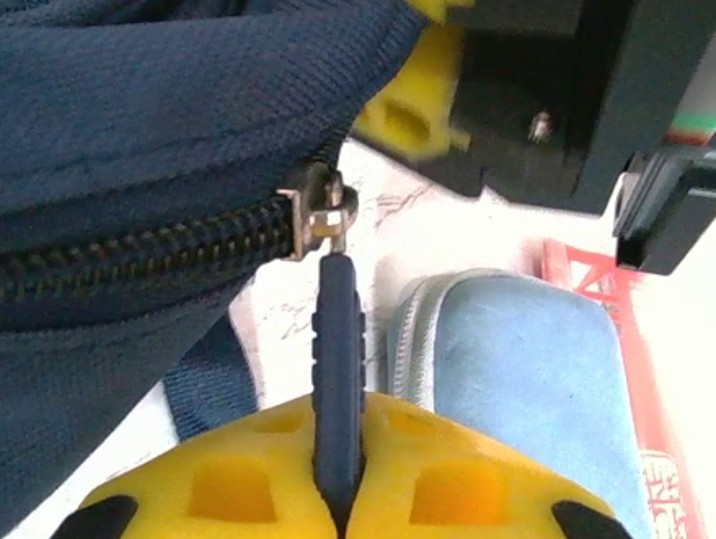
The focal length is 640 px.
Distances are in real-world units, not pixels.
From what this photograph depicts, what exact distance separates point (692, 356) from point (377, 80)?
28.5 cm

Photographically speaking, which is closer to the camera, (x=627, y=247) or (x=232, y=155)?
(x=232, y=155)

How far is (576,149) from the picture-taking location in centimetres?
9.0

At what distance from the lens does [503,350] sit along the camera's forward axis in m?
0.189

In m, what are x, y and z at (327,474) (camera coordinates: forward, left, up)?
(0.068, 0.003, -0.021)

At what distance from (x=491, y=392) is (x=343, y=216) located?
0.115 meters

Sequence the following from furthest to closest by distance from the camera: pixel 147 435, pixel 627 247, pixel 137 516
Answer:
pixel 147 435 > pixel 627 247 > pixel 137 516

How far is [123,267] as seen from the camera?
0.066m

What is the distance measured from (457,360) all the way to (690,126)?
115mm

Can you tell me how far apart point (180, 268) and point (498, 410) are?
132mm

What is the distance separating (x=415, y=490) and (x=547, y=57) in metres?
0.057

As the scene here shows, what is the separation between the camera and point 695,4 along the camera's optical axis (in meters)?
0.062

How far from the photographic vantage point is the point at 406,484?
7.0 centimetres

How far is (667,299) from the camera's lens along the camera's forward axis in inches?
12.47

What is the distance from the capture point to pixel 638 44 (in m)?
0.068

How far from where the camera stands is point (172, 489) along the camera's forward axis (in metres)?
0.066

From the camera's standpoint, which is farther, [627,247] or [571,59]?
[627,247]

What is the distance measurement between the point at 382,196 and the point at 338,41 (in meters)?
0.161

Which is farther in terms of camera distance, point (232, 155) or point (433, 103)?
point (433, 103)

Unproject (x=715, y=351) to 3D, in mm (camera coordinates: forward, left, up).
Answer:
(323, -177, -41)

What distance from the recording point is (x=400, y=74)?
9.2 cm

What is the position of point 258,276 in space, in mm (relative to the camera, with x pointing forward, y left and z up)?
(196, 31, -2)

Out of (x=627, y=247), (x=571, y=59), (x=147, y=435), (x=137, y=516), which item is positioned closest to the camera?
(x=137, y=516)
